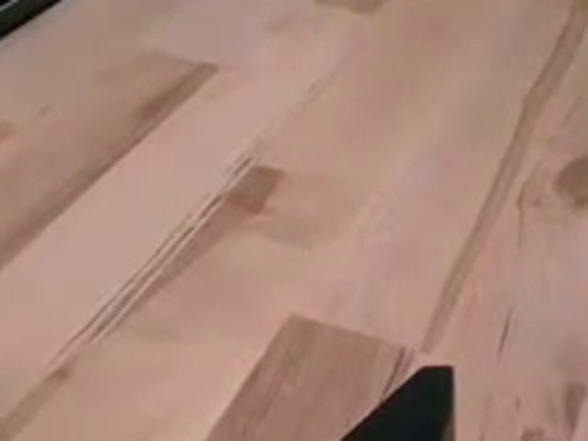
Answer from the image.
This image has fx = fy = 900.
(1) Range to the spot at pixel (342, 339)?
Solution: About 26.4 cm
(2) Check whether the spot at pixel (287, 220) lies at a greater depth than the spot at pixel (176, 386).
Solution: Yes
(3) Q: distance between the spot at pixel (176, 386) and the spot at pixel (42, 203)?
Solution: About 9.6 cm
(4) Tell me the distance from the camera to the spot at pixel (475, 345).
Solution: About 25.8 cm
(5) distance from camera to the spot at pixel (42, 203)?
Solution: About 31.9 cm
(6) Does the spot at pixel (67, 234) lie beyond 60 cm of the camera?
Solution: No
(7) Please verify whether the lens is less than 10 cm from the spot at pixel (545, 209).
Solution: No
